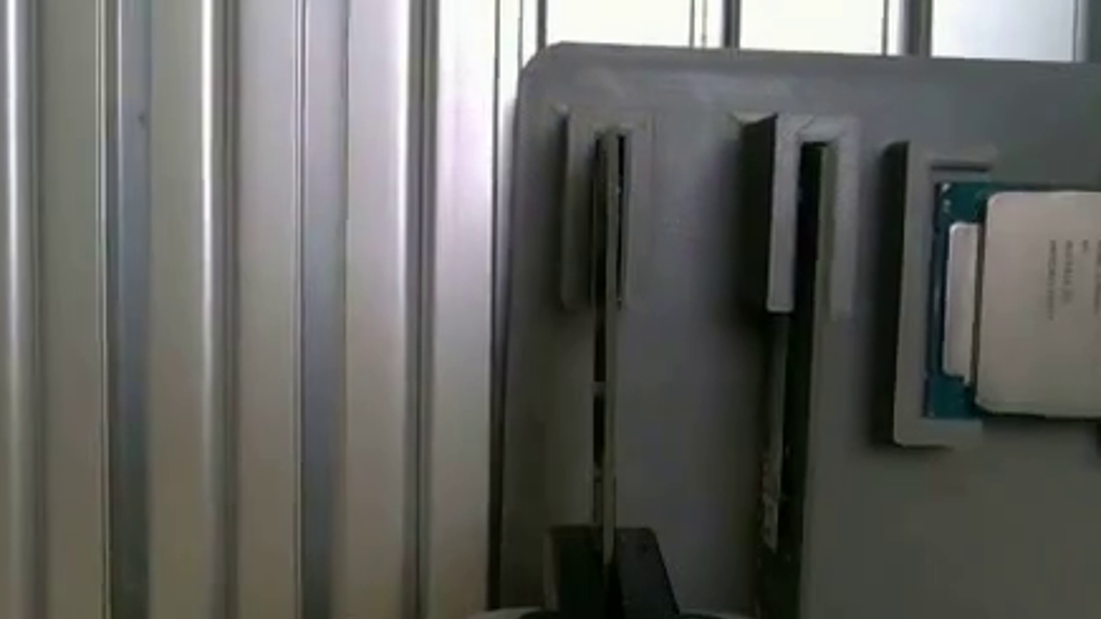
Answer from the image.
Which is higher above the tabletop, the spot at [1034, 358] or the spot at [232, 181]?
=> the spot at [1034, 358]
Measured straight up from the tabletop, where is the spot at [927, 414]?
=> approx. 1.7 centimetres
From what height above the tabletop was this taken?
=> approx. 20.3 centimetres
